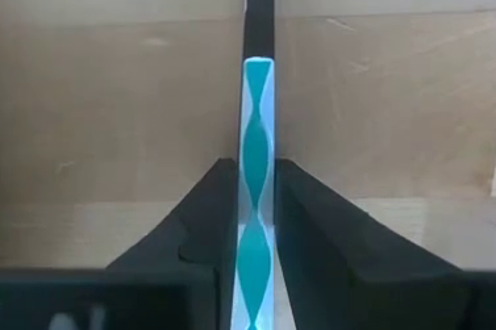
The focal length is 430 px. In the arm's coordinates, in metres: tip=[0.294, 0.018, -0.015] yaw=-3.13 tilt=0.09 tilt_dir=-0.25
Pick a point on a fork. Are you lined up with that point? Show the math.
Fork: at (257, 117)
Spot straight below the gripper: (262, 176)
Error right in the picture ≈ -0.002 m
Error up in the picture ≈ 0.019 m
Picture right, in the arm's axes = (cos(yaw), sin(yaw)) = (cos(-3.13), sin(-3.13)) = (-1.000, -0.012)
Picture up, in the arm's axes = (-sin(yaw), cos(yaw)) = (0.012, -1.000)
Move = error right × picture right + error up × picture up = -0.002 × (-1.000, -0.012) + 0.019 × (0.012, -1.000) = (0.002, -0.019) m
New position = tip + move = (0.294, 0.018) + (0.002, -0.019) = (0.296, -0.001) m
Distance to move = √(0.002² + (-0.019)²) = 0.019 m
Lined up (within 0.02 m)? 0.019 < 0.02, so yes
